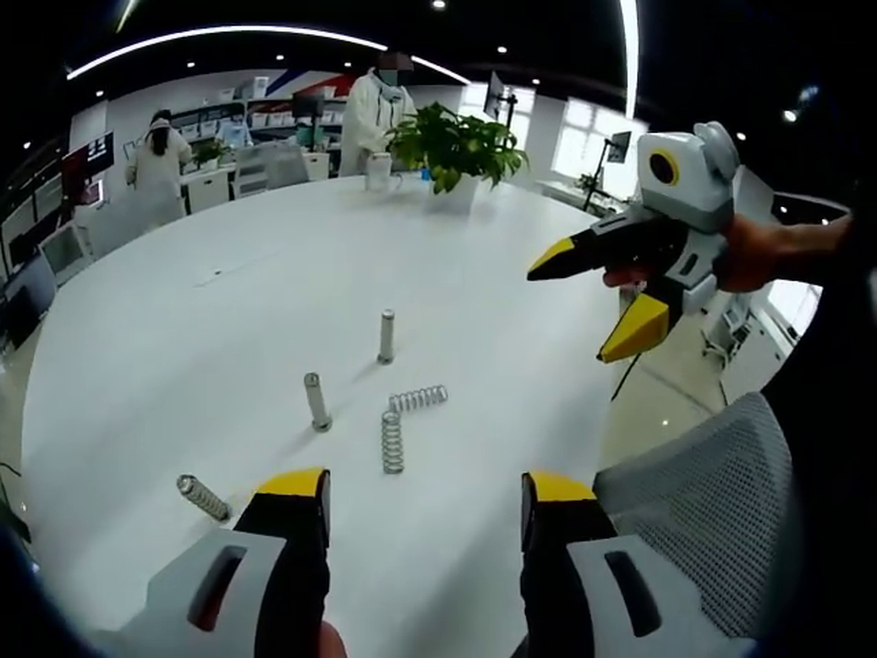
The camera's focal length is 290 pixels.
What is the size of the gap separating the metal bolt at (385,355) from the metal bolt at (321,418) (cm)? 8.6 cm
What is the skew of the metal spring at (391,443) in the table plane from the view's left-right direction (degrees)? 82 deg
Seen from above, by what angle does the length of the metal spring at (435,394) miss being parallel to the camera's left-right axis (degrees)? 23 deg
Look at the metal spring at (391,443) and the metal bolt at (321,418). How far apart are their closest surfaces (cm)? 4.4 cm
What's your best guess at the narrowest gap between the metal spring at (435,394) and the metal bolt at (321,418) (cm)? 5.4 cm
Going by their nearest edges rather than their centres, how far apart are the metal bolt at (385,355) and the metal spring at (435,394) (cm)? 4.7 cm
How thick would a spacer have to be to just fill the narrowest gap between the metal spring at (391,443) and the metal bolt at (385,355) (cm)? 6.2 cm
